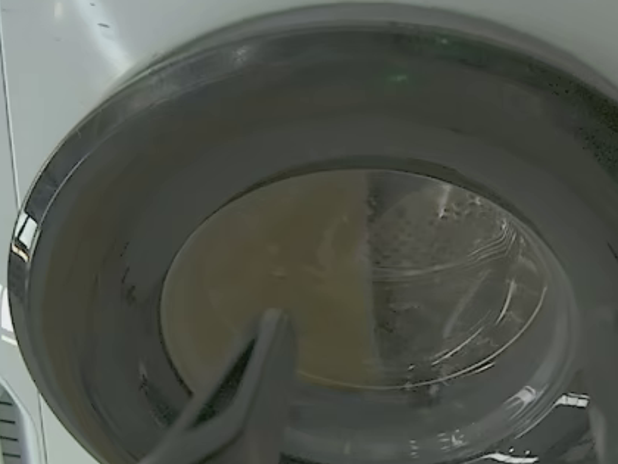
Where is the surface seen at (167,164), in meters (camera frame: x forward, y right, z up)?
(0.427, -0.078, 0.037)

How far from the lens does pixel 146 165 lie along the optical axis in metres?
0.427

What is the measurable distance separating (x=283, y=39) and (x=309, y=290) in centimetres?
23.4

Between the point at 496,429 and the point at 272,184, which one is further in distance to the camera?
the point at 496,429

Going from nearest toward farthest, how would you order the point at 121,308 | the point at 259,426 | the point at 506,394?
the point at 259,426, the point at 121,308, the point at 506,394

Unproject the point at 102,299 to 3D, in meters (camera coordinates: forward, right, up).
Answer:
(0.497, -0.133, -0.045)

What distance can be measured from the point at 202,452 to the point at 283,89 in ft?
1.033

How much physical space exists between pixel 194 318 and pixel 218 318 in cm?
1.8

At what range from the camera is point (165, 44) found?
429 millimetres

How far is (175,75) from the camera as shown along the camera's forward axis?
38.9 centimetres

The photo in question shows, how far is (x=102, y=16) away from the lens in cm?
42.7

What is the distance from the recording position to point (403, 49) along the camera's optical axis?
1.191ft

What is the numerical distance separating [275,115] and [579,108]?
6.29 inches

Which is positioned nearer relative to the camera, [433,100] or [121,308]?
[433,100]

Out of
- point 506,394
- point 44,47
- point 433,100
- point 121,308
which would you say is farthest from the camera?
point 506,394

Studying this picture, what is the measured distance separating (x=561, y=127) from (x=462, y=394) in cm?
30.4

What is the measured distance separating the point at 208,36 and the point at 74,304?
198 mm

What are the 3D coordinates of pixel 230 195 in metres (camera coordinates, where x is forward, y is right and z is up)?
(0.453, -0.047, 0.021)

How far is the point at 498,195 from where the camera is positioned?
16.83 inches

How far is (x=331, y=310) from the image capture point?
1.876 feet

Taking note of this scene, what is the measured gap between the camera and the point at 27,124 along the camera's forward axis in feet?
1.542

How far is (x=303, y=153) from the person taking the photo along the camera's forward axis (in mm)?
425

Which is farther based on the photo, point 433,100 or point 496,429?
point 496,429
